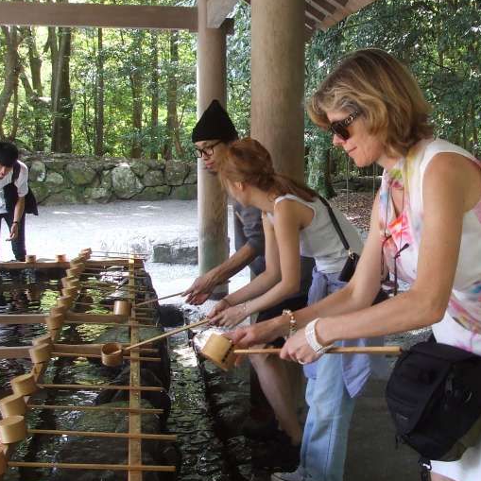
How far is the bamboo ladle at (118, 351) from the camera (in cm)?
228.5
